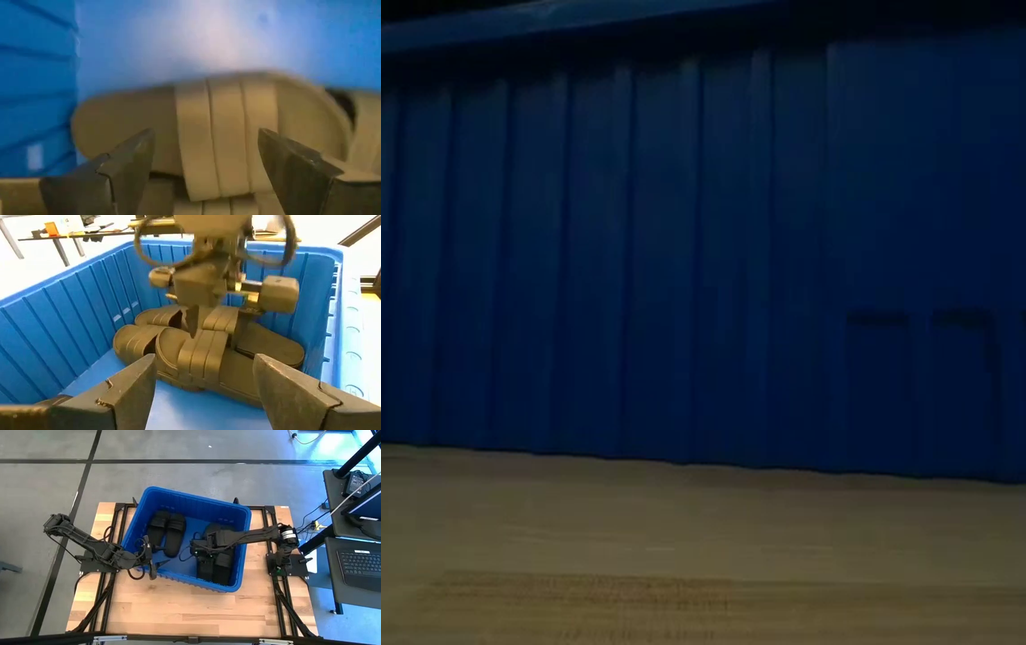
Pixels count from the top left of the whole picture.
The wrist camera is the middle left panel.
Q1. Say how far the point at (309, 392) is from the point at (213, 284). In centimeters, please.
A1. 16.1 centimeters

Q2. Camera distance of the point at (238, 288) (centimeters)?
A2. 25.0 centimeters

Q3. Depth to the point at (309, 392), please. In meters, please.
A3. 0.066 meters

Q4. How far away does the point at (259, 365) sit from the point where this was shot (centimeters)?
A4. 9.8 centimeters

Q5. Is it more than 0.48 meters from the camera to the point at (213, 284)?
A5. Nope

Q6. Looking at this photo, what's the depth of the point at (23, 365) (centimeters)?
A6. 32.3 centimeters

